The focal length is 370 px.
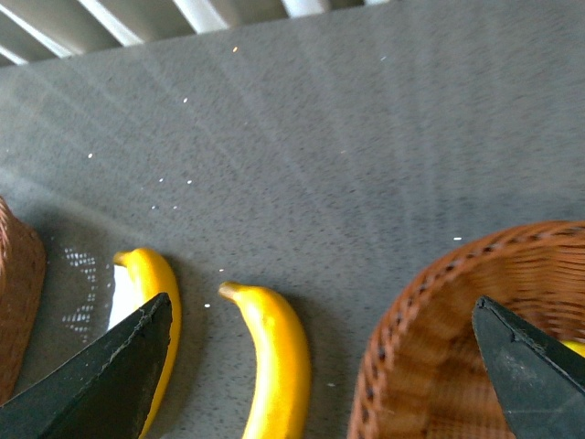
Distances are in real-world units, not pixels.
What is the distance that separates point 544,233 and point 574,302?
0.207 feet

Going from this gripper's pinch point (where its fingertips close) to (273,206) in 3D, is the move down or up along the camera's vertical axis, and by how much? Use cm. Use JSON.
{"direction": "up", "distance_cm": 4.0}

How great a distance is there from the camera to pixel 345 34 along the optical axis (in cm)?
41.3

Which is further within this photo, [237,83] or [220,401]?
[237,83]

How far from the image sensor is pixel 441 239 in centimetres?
29.3

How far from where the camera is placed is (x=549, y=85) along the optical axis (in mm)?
311

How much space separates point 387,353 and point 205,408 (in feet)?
0.602

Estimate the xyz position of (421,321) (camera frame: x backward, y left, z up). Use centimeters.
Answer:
(-22.9, -8.2, -6.2)

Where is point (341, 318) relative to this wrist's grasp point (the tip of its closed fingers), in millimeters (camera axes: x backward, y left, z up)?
(-201, -32, -56)

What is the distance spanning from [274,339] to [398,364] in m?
0.095

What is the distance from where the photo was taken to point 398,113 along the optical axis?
1.157ft

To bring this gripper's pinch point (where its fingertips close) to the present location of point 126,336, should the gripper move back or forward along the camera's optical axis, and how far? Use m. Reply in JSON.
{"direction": "back", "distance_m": 0.023}

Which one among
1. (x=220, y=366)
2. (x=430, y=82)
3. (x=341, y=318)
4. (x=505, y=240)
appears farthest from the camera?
(x=430, y=82)

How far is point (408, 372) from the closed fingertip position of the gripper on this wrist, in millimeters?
170

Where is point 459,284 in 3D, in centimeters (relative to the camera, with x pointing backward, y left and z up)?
(-22.8, -10.5, -3.8)

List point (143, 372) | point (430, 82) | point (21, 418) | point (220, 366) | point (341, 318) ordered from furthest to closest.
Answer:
point (430, 82)
point (220, 366)
point (341, 318)
point (143, 372)
point (21, 418)

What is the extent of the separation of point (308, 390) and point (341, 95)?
11.27 inches

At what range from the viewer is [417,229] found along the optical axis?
304mm

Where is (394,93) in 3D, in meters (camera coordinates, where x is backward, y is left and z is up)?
(-0.363, -0.102, 0.130)

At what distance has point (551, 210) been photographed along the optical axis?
272 millimetres

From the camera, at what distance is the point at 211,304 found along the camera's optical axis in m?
0.347

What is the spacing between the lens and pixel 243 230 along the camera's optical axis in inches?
14.36

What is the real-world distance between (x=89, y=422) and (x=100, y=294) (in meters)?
0.376

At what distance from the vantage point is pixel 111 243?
416mm

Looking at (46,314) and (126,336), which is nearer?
(126,336)

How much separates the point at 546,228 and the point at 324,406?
0.659ft

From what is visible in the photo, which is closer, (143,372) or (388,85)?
(143,372)
